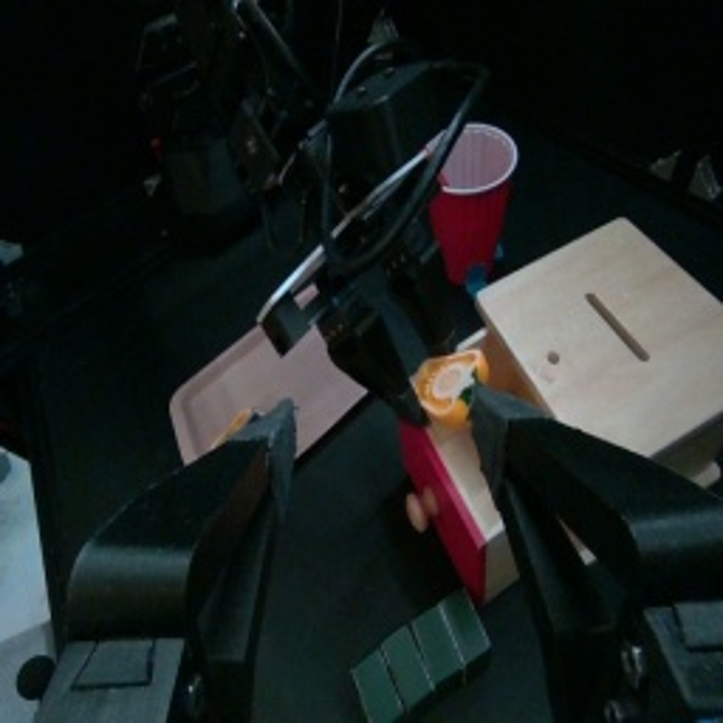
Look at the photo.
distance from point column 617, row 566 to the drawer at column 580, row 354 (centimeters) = 25.6
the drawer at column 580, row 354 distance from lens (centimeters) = 30.6
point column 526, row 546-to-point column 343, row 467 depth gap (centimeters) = 29.9
